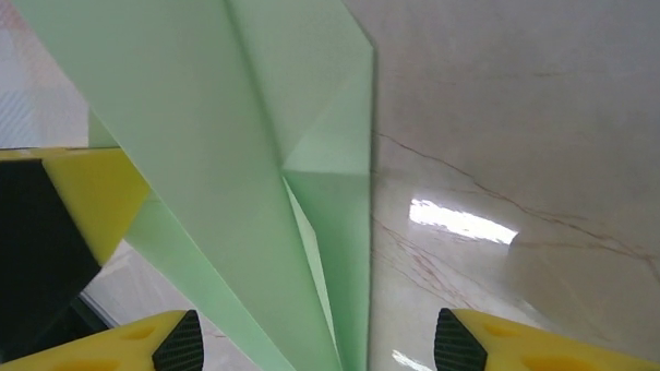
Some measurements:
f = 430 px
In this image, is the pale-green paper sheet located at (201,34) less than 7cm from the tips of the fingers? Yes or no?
no
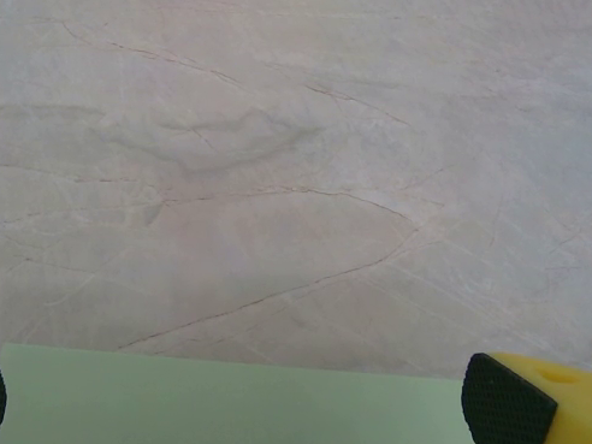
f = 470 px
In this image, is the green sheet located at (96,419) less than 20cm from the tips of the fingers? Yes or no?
yes
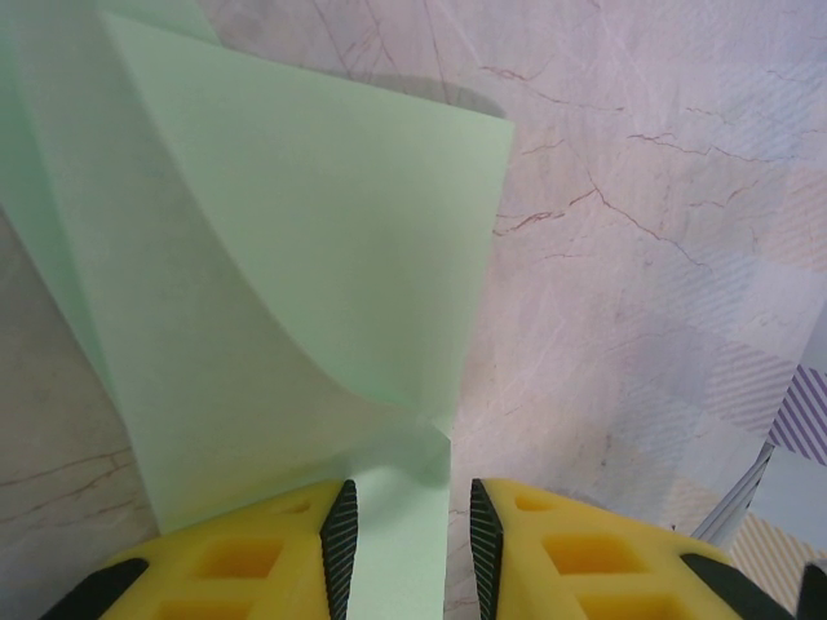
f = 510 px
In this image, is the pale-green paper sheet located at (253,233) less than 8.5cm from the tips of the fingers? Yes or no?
yes
